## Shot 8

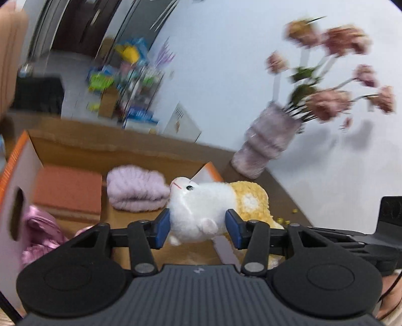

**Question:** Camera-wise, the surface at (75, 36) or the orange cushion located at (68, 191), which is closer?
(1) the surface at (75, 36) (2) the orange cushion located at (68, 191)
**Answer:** (2)

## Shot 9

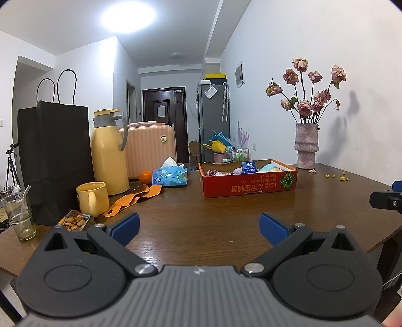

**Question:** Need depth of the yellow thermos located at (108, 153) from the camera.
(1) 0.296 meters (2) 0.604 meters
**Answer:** (2)

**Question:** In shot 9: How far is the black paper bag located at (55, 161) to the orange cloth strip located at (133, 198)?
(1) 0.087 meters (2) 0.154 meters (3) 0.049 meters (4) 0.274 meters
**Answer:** (4)

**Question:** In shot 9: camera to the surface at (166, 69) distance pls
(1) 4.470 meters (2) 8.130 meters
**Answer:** (1)

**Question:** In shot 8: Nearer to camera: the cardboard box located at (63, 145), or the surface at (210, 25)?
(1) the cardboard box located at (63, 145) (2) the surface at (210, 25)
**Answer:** (1)

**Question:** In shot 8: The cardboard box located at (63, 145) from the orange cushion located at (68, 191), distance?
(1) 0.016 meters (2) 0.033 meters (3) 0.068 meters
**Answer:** (3)

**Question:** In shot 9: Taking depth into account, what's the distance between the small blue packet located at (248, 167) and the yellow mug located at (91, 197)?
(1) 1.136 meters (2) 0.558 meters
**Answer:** (2)

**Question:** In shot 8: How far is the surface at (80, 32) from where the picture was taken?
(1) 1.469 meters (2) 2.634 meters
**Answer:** (2)

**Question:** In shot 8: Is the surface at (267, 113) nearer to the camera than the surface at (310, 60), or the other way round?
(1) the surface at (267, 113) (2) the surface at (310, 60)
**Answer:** (1)

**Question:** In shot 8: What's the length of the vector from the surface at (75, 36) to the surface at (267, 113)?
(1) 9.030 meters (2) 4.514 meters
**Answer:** (2)

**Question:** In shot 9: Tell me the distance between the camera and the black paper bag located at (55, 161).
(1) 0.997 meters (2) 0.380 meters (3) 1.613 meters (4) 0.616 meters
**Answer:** (2)

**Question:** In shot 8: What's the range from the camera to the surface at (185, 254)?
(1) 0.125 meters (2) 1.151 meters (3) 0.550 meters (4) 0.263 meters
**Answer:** (4)

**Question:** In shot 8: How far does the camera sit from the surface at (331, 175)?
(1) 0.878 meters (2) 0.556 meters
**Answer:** (2)

